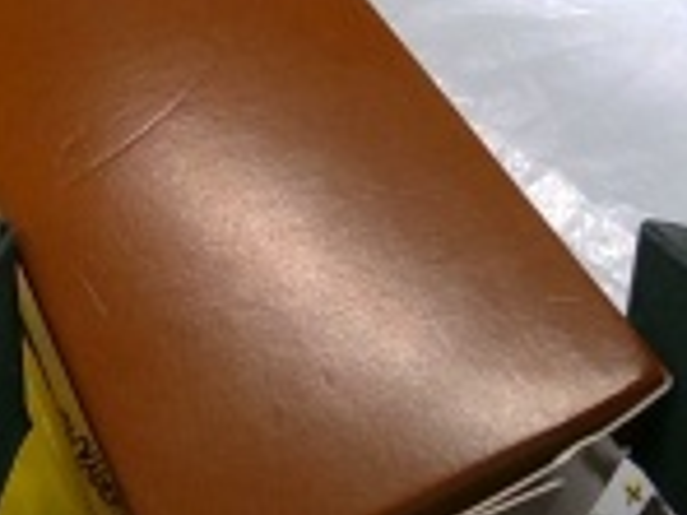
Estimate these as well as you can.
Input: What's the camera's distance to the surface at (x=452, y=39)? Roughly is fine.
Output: Approximately 0.19 meters.
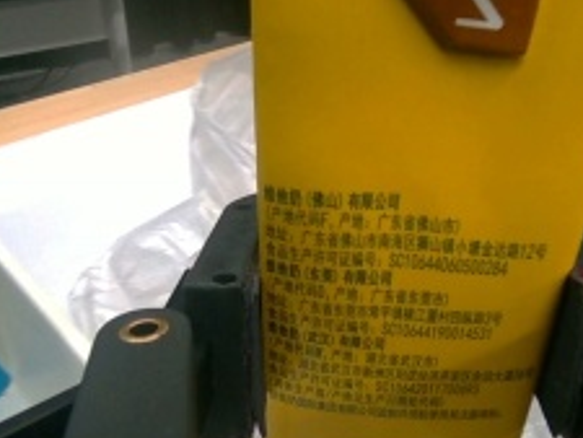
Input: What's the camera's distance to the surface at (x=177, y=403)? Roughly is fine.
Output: Approximately 0.06 meters.
